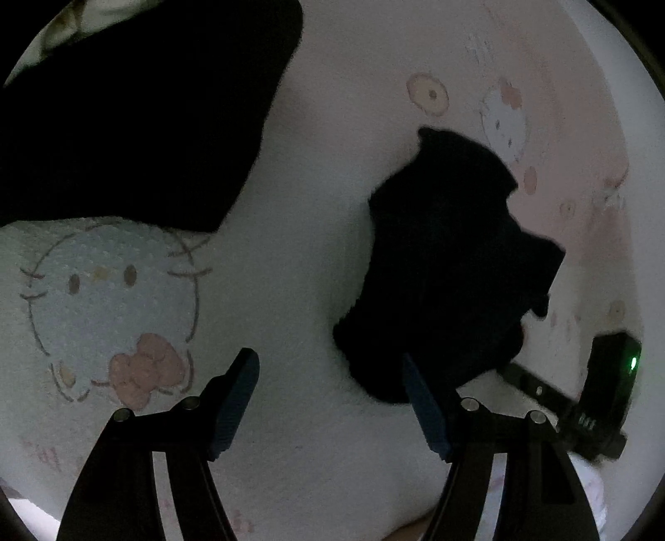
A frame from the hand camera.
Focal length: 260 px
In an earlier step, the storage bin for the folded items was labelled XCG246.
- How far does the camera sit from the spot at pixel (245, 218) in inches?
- 6.1 inches
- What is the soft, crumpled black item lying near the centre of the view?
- A piece of black cloth
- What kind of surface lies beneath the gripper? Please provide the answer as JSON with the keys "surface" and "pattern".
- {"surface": "pale fabric", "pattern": "cartoon cat print"}
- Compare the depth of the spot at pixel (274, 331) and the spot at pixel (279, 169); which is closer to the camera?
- the spot at pixel (274, 331)
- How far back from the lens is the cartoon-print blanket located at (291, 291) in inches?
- 6.2 inches
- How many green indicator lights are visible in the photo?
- There is one green indicator light visible.
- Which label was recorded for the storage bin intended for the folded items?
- XCG246
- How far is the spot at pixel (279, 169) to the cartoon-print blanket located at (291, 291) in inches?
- 3.7 inches
